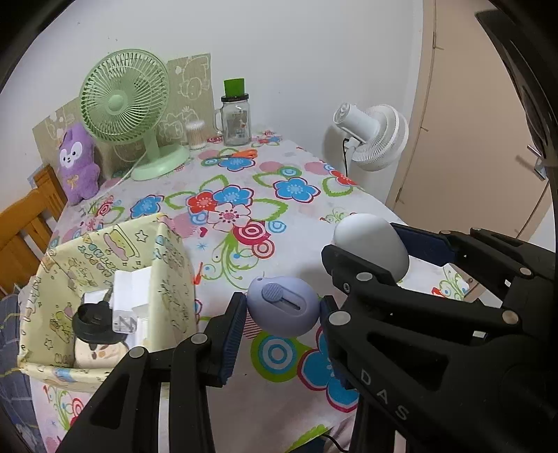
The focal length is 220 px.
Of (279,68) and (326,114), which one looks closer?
(279,68)

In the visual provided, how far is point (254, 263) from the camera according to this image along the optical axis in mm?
265

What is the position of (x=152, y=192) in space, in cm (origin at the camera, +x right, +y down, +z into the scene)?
(-27.3, -10.8, 38.5)

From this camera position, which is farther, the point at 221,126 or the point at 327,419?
the point at 221,126

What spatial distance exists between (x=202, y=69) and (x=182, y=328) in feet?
2.13

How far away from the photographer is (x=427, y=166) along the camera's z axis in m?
0.95

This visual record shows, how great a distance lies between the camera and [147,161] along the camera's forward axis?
0.45 metres

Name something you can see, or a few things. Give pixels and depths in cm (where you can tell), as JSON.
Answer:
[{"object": "yellow patterned storage box", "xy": [105, 279], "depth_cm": 19.8}, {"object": "black cap", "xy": [94, 324]}, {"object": "white carton", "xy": [134, 289], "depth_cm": 17.5}, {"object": "glass jar", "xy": [236, 118]}, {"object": "green fan", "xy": [129, 105], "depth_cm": 26.3}, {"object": "lilac egg-shaped box cutter", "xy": [283, 307], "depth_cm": 11.4}]

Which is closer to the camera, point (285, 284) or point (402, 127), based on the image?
point (285, 284)

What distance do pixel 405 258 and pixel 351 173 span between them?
3.458 feet

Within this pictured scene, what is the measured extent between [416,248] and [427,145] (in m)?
1.18

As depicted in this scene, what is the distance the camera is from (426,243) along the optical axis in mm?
110

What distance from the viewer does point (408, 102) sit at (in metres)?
0.83

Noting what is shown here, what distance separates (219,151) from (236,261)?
1.211 feet

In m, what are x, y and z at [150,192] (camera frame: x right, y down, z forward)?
(-0.279, -0.109, 0.385)

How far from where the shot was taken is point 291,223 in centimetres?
31.3

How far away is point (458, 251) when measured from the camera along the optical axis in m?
0.09

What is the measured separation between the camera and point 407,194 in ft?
3.82
